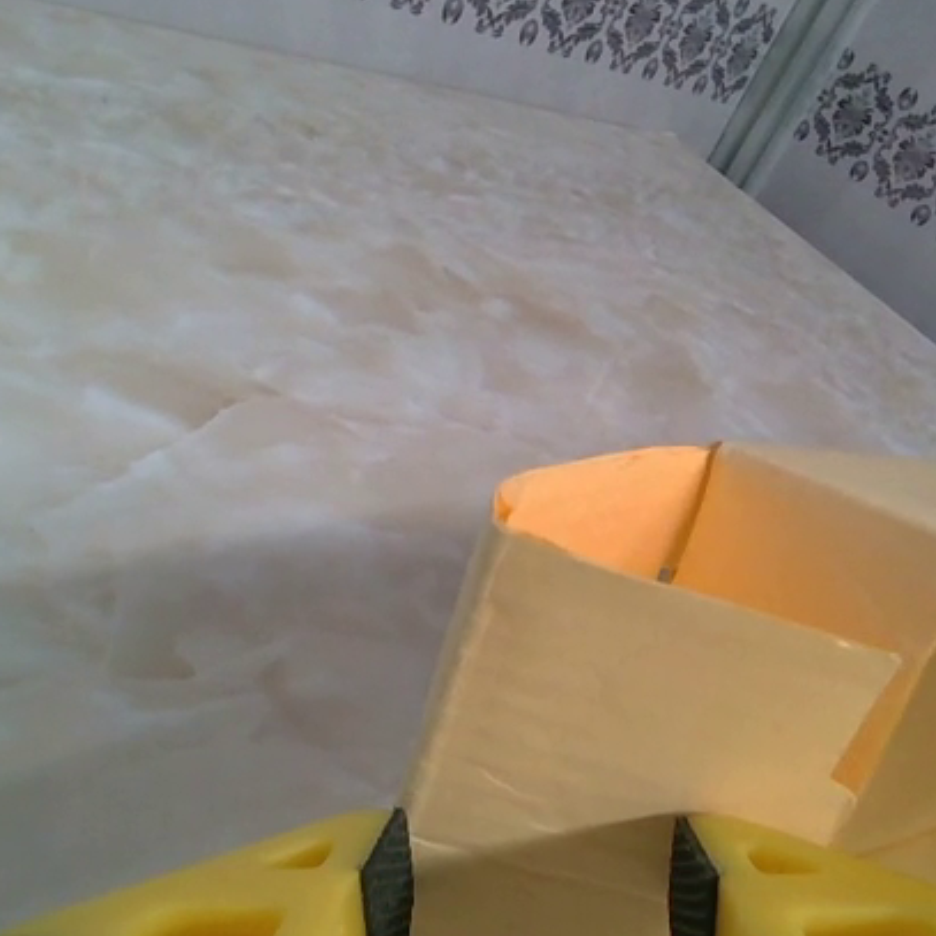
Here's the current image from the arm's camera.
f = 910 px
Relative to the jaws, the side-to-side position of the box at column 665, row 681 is 0.011 m right.
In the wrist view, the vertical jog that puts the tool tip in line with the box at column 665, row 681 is 0.023 m up.
